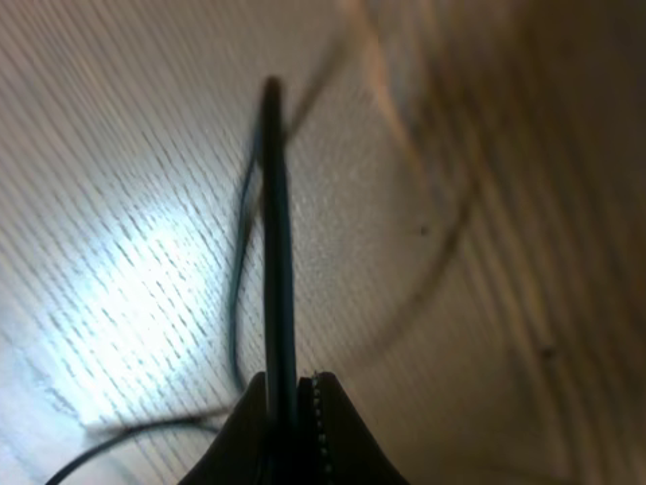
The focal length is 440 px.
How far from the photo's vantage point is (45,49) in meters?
0.155

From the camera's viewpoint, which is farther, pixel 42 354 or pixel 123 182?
pixel 42 354

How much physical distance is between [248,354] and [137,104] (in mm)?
112

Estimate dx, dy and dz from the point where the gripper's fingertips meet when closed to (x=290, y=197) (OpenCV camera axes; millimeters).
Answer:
(-6, -52, 76)

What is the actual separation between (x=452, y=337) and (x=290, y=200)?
9.0 centimetres

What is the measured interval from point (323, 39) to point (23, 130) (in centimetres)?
12.1

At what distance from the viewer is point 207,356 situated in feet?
0.626

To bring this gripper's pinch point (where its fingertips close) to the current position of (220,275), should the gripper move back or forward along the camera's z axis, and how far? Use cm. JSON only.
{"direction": "forward", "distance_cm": 8.5}

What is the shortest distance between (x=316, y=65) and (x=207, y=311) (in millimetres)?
108

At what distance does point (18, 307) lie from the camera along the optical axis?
0.184 meters

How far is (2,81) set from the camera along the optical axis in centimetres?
15.8

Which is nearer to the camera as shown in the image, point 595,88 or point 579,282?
point 595,88

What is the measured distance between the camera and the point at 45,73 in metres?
0.157

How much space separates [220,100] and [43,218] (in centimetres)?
8.9

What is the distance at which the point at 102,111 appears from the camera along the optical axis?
16.1cm

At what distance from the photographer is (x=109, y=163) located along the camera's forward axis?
0.167 metres

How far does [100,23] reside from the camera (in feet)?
0.500

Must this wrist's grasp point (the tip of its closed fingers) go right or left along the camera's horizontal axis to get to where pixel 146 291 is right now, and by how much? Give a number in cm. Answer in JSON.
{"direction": "left", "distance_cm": 6.9}

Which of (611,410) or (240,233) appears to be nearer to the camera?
(240,233)

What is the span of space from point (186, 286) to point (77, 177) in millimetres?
62

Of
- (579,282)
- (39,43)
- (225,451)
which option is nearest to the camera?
(225,451)

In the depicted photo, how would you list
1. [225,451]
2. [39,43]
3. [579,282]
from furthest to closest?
[579,282], [39,43], [225,451]

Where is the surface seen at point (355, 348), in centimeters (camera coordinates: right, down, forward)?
(1.4, 4.6, 19.0)

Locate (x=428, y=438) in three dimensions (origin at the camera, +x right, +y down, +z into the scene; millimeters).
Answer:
(48, 90, 203)

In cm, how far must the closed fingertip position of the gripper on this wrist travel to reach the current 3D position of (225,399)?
11.5

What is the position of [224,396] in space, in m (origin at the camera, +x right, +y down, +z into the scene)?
(-0.045, 0.070, 0.197)

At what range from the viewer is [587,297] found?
18.3 cm
